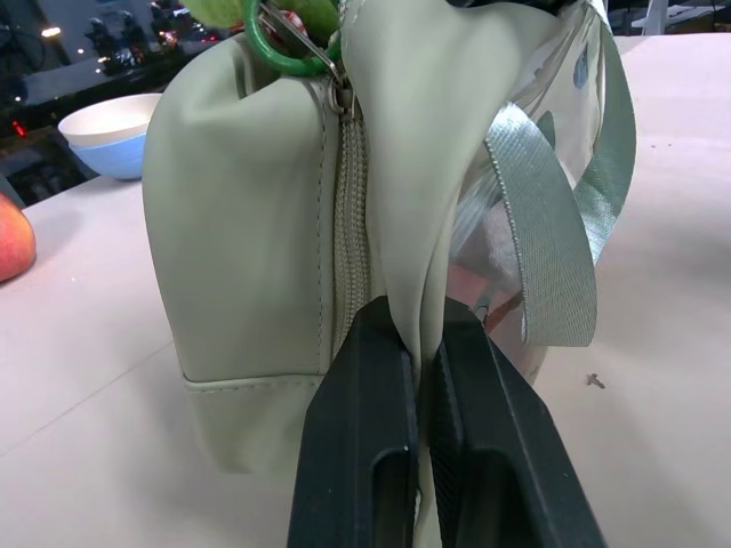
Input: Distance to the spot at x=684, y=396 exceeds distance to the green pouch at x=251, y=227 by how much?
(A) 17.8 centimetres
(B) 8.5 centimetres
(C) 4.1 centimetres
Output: (B)
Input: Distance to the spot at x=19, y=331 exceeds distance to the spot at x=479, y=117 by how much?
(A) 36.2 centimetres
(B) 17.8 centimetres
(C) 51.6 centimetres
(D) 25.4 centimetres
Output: (D)
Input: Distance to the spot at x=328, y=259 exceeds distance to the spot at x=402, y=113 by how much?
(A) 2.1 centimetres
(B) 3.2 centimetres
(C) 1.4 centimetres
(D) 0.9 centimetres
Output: (B)
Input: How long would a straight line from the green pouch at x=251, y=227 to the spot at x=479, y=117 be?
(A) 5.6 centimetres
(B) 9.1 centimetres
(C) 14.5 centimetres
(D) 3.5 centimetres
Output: (A)
